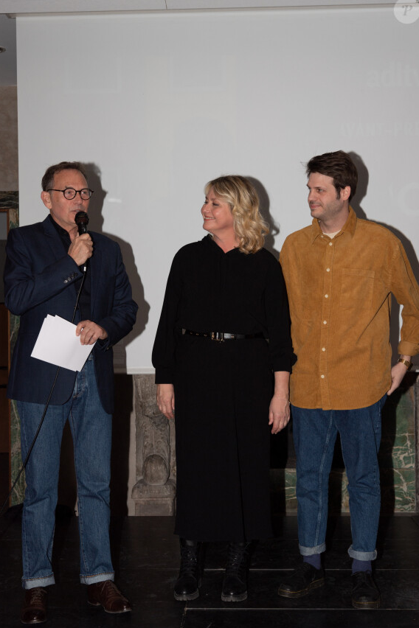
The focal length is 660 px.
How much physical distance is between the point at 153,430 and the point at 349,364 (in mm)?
1654

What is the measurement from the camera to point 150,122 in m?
3.77

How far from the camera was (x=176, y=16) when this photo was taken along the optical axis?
147 inches

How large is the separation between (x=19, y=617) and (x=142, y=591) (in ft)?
1.69

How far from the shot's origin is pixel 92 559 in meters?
2.59

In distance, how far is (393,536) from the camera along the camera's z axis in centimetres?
354

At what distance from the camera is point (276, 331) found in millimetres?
2642

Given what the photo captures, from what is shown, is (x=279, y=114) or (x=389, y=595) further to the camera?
(x=279, y=114)

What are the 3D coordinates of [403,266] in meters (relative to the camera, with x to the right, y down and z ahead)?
(0.80, -0.20, 2.70)

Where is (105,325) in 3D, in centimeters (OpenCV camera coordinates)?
(-41, 5, 259)

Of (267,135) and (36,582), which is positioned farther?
(267,135)

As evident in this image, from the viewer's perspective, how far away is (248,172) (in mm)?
3779

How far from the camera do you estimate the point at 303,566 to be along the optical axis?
2.75 meters

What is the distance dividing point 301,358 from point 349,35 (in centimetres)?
208

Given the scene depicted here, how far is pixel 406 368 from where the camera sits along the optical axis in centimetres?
283

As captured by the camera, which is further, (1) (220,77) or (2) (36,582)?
(1) (220,77)

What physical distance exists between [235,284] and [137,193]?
1390mm

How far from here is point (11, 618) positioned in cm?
255

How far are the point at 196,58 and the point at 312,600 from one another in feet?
9.49

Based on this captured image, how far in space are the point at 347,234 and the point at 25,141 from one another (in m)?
2.04

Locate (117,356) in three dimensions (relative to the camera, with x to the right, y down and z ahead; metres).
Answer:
(-0.54, 0.25, 3.85)
